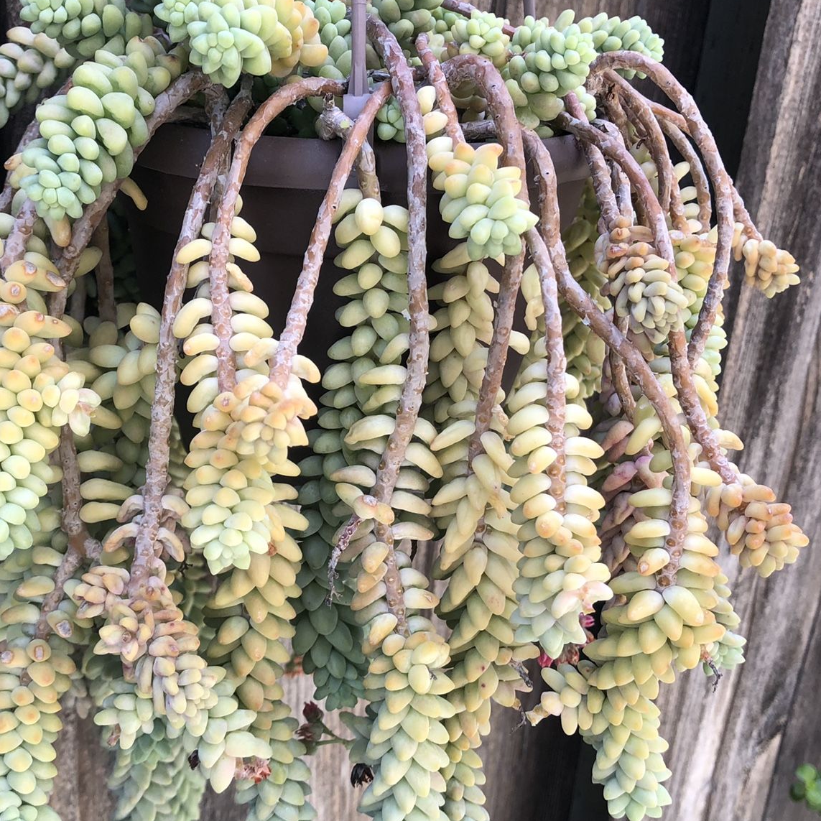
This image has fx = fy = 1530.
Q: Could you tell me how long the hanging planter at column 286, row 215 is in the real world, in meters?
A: Roughly 0.205 m at its longest.
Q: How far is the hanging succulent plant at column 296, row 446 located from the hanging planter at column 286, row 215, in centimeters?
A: I get 11.0 cm.
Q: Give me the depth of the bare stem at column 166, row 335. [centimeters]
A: Looks like 65.6 cm.
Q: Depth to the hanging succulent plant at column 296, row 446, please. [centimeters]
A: 72.5 cm or so.
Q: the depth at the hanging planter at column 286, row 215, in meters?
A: Depth: 0.691 m.
